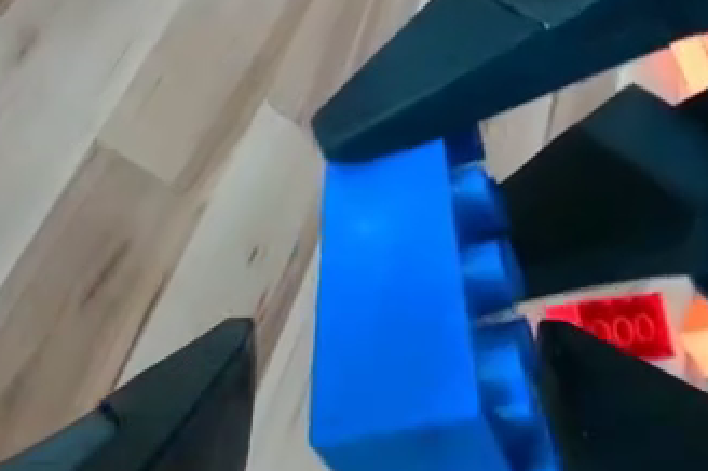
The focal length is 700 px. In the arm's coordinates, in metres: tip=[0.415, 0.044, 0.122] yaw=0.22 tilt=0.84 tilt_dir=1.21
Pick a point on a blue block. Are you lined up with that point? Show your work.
Blue block: at (428, 422)
Going straight down, the gripper lands at: (408, 355)
Error right in the picture: about -0.015 m (measured in the arm's xy plane; from this camera angle, the point appears right of the landing spot)
Error up in the picture: about -0.011 m
Picture right, in the arm's axes = (cos(yaw), sin(yaw)) = (cos(0.22), sin(0.22)) = (0.976, 0.218)
Picture up, in the arm's axes = (-sin(yaw), cos(yaw)) = (-0.218, 0.976)
Move = error right * picture right + error up * picture up = -0.015 * (0.976, 0.218) + (-0.011) * (-0.218, 0.976) = (-0.012, -0.014) m
Target = tip + move = (0.415, 0.044) + (-0.012, -0.014) = (0.403, 0.030) m
Distance to move = sqrt((-0.012)^2 + (-0.014)^2) = 0.018 m
Lined up (within 0.02 m)? 0.018 < 0.02, so yes
